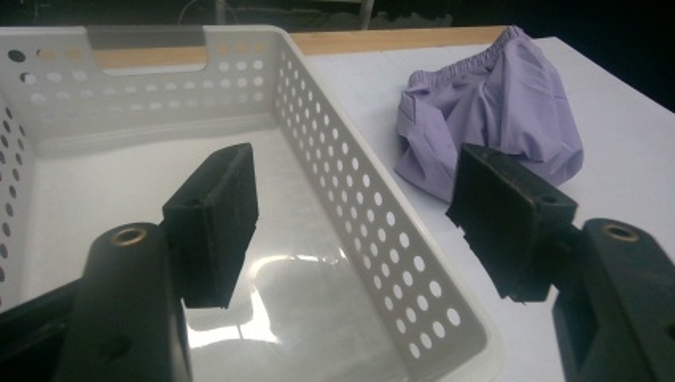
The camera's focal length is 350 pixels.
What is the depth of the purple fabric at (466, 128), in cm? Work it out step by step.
True size ≈ 14.4 cm
Edge pixels: (407, 148), (564, 96)
Apparent size = √((564 - 407)² + (148 - 96)²) = 165 px
Depth = focal length × true size / apparent size = 350 × 14.4 / 165 = 30.5 cm
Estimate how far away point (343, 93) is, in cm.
39.6
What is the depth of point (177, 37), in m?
0.26
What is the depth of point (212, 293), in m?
0.08
